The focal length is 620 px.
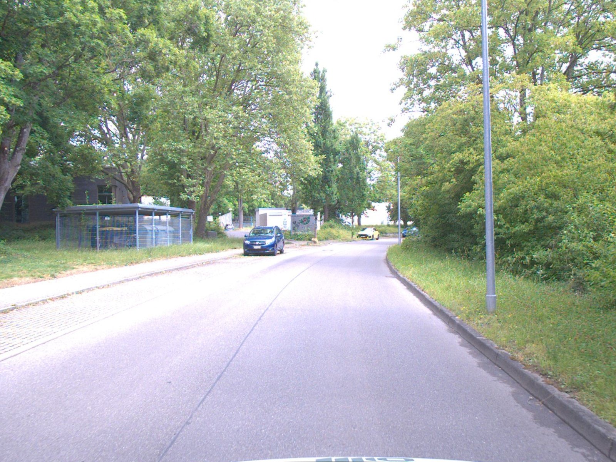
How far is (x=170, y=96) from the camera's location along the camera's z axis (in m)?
41.3

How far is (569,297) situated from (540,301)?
1.53 ft

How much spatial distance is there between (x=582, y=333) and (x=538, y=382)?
1.95 metres

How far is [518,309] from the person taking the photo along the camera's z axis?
9.59 metres

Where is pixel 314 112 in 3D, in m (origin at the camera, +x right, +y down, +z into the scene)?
(0.51, -8.93, 49.12)

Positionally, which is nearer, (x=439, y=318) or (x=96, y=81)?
(x=439, y=318)

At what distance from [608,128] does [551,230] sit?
11.3 feet

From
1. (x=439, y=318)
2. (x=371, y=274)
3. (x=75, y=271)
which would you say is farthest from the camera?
(x=371, y=274)

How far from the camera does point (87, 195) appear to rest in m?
59.0

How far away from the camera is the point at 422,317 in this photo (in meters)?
11.1

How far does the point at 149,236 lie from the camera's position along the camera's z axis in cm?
3385

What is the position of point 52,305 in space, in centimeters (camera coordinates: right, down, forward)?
(-513, 142, 1272)

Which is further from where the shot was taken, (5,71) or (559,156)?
(5,71)

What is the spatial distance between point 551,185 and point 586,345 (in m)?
8.01

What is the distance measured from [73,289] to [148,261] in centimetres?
1123

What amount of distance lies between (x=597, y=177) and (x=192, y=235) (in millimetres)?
30103

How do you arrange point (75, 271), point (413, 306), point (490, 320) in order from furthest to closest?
point (75, 271) > point (413, 306) > point (490, 320)

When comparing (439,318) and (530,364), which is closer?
(530,364)

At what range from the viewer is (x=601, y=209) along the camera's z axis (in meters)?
13.1

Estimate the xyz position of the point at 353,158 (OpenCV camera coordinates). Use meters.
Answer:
(4.84, -7.36, 66.26)

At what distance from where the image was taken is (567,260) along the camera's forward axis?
13.5m

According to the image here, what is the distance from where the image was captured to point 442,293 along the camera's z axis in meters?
12.7

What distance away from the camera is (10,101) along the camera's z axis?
17030 millimetres
